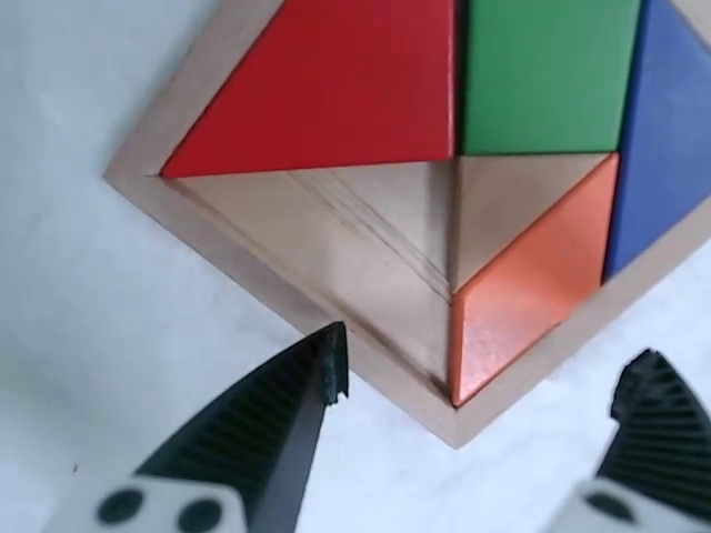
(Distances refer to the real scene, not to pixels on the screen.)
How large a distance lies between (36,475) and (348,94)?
0.507 feet

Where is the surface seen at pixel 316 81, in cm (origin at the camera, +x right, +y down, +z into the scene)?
(-0.8, -4.0, 11.4)

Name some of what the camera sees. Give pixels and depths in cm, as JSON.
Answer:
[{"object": "red triangle", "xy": [334, 78], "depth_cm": 11.4}, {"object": "orange triangle", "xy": [522, 289], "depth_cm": 12.9}, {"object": "tray", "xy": [279, 289], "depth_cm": 13.7}]

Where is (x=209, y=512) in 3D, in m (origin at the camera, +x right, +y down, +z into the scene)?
(-0.020, 0.036, 0.072)

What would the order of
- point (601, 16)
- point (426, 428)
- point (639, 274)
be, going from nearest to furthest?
point (601, 16), point (639, 274), point (426, 428)

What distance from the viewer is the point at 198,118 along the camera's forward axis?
11.9cm

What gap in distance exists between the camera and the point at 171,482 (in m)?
0.08

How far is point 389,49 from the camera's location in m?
0.11

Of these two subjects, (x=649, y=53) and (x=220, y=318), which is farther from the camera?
(x=220, y=318)

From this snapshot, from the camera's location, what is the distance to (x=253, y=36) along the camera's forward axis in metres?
0.11

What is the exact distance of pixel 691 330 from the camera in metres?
0.14

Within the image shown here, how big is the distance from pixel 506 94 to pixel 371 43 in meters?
0.03

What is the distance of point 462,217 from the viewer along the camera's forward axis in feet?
0.40

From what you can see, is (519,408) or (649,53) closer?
(649,53)

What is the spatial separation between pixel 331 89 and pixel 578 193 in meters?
0.06

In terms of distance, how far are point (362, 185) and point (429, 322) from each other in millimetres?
43

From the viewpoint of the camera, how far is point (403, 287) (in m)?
0.14

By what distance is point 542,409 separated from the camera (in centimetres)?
15.2
